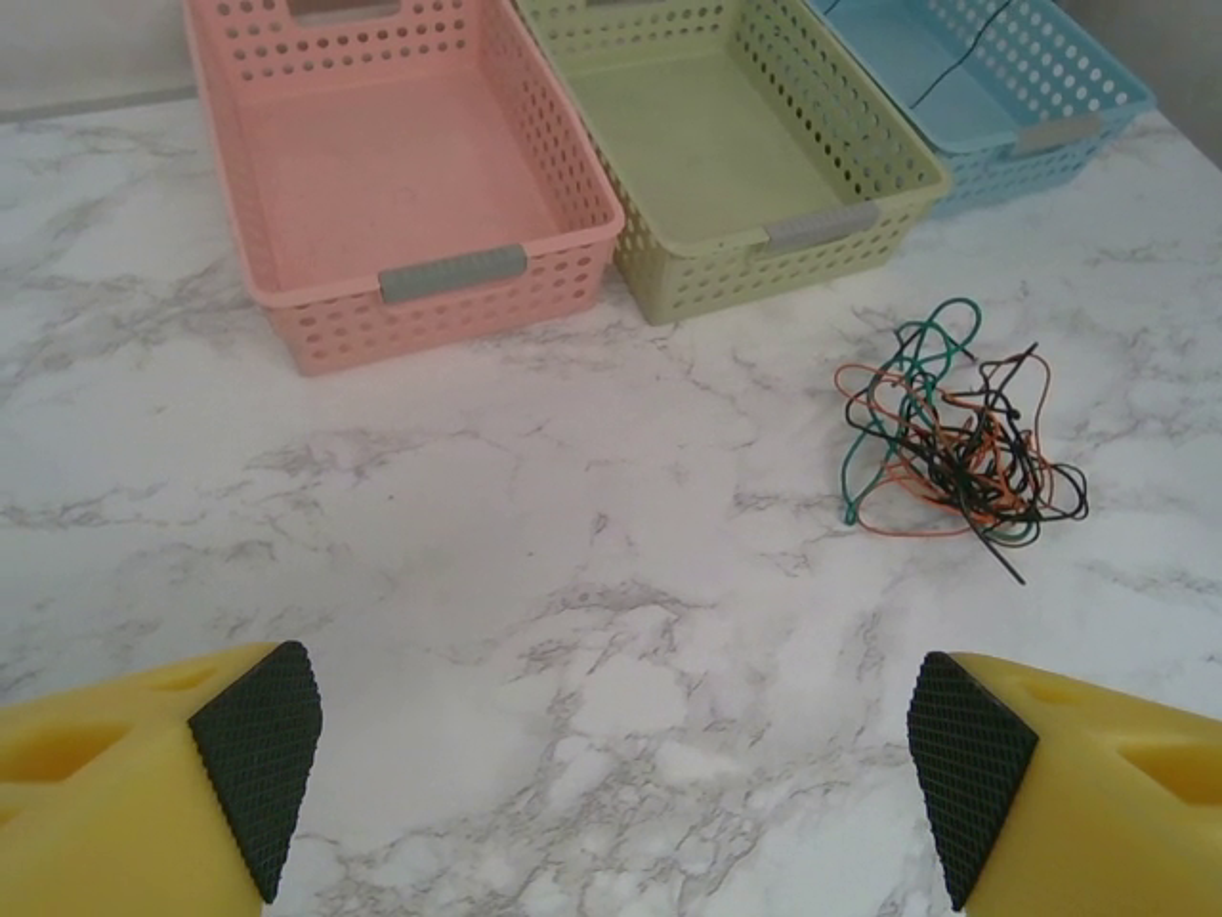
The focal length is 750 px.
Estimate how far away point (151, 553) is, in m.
0.391
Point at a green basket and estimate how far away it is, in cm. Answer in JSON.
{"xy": [770, 172], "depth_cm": 57.9}
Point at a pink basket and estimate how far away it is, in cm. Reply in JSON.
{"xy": [422, 199], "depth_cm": 52.7}
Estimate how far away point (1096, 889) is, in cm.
6.1
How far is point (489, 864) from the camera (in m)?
0.338
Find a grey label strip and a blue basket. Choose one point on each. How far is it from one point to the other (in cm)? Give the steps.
Grey label strip: at (443, 276), depth ≈ 39.6 cm
Blue basket: at (990, 106), depth ≈ 65.2 cm
Offset in the image plane ≈ 47.6 cm
Depth offset = 65.2 - 39.6 = 25.6 cm
Total distance = √(offset in the image plane² + depth offset²) = √(47.6² + 25.6²) = 54.0 cm
